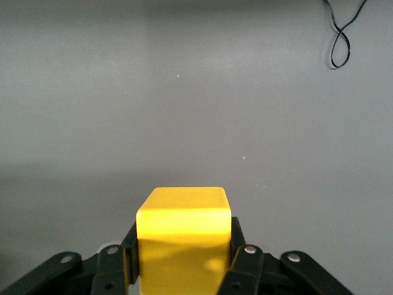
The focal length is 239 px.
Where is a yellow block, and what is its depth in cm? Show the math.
Pixel: (183, 236)
Opposite edges: (137, 240), (230, 240)
Span in pixels = 230 − 137 = 93 px
Real span ≈ 4.8 cm
Depth = focal length × real span / span in pixels = 239 × 4.8 / 93 = 12.3 cm
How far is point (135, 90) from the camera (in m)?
0.521
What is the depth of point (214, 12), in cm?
48.7
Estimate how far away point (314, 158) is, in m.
0.550
